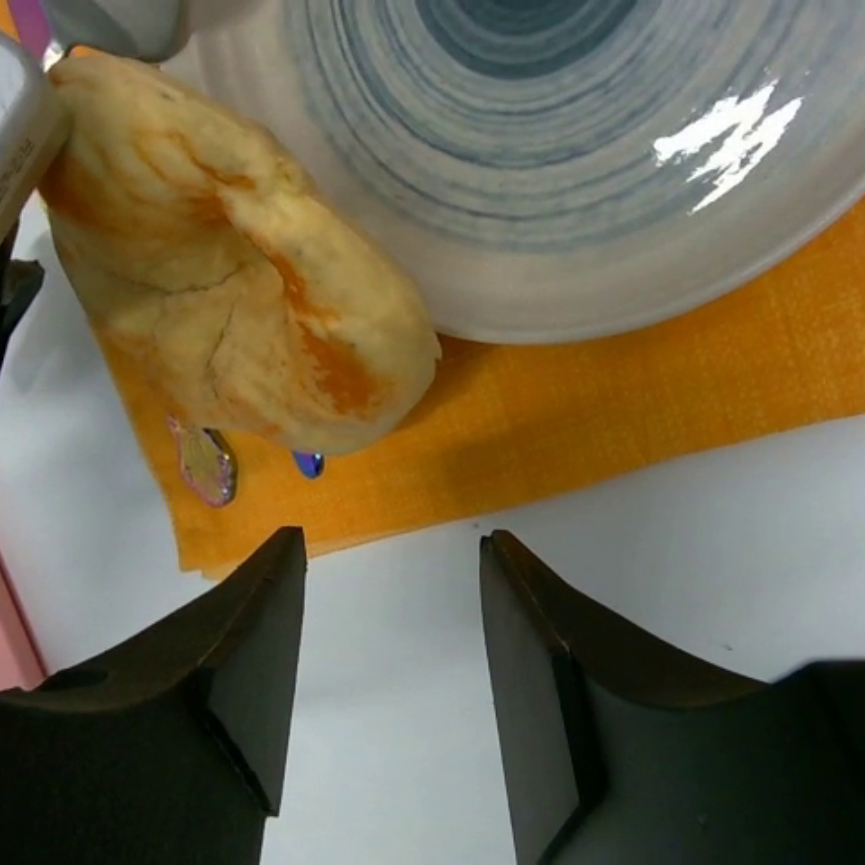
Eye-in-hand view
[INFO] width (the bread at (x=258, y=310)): 91 millimeters
